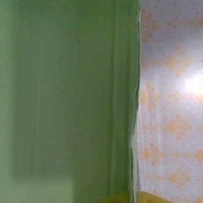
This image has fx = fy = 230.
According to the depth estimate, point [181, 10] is 0.404 m from the camera.
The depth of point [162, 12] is 0.416 m.
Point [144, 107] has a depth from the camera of 0.497 m.
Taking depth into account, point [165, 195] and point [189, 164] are 0.119 m apart.
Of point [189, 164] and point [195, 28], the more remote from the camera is point [189, 164].
